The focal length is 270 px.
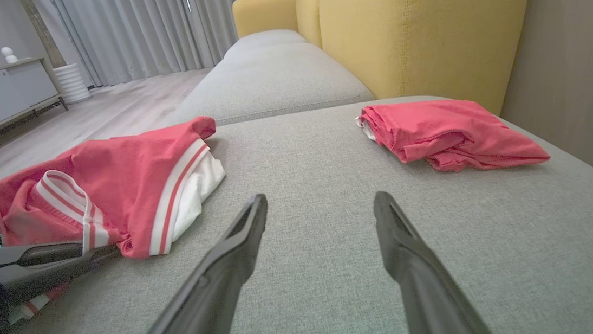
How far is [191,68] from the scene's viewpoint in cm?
356.2

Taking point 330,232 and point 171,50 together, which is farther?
point 171,50

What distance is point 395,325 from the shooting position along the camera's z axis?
159 mm

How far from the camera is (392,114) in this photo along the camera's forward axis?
0.982ft

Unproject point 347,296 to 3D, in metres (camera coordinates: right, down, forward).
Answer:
(0.035, 0.089, 0.178)

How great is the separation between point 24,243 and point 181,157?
0.140 m

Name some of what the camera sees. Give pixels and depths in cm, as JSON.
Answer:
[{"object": "garment", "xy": [126, 190], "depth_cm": 25.5}]

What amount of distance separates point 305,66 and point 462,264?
2.697 ft

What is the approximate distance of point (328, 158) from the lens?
316 millimetres

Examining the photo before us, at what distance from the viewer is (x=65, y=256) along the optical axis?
0.210m

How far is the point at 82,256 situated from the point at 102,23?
406.8 centimetres

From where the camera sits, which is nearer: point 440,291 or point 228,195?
point 440,291

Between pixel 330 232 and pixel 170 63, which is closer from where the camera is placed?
pixel 330 232

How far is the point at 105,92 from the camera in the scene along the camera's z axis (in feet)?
10.229

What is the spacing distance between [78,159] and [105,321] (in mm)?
154

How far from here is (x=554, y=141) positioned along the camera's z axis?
1.757ft

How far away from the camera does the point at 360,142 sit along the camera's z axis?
1.109ft

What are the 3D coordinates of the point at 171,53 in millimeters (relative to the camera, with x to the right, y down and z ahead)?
(-1533, -1402, 3463)
